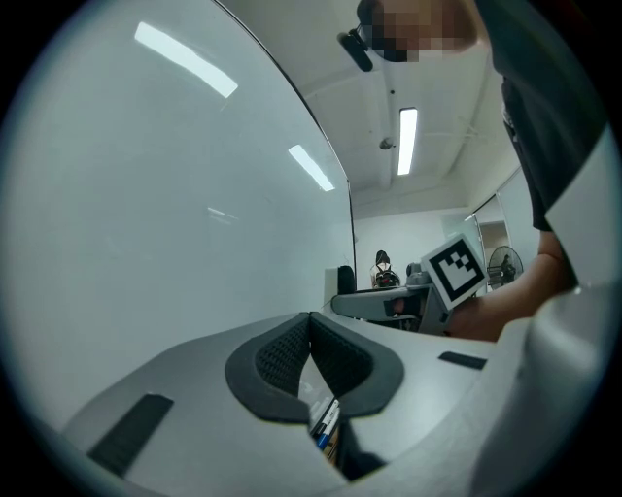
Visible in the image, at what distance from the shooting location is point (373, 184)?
3.543 meters

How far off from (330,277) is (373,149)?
316.8 cm

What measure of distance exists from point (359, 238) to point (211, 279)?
3.622 metres

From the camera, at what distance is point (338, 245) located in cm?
46.9

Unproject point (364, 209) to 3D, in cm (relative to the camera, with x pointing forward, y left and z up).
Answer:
(360.9, -138.5, 95.2)

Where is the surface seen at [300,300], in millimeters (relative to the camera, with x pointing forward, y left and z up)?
(235, 18, -91)

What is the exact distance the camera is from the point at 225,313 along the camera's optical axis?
119 mm

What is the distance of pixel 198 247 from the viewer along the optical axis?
0.345 feet

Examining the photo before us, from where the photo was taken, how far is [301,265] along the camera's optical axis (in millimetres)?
250

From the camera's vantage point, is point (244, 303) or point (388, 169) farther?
point (388, 169)

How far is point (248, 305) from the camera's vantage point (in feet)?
0.471

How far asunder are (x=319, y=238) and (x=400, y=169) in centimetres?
265.5

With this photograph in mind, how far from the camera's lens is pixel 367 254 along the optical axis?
3305 mm

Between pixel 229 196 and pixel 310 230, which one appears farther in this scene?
pixel 310 230

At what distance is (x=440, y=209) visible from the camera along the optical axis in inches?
108.42

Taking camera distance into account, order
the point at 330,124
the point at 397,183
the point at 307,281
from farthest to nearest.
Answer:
the point at 397,183 → the point at 330,124 → the point at 307,281

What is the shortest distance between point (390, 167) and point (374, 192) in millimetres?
897

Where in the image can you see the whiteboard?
[146, 214]

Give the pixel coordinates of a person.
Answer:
(384, 268)
